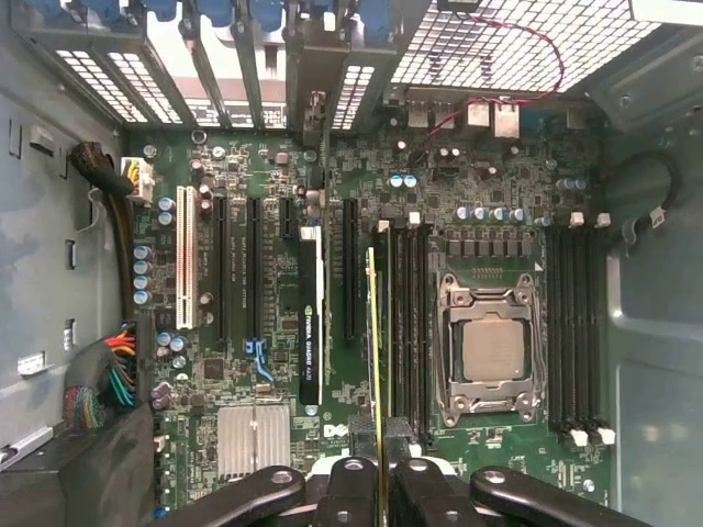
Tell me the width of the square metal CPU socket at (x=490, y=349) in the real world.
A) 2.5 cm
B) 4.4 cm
B)
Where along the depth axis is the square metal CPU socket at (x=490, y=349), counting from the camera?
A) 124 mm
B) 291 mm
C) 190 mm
B)
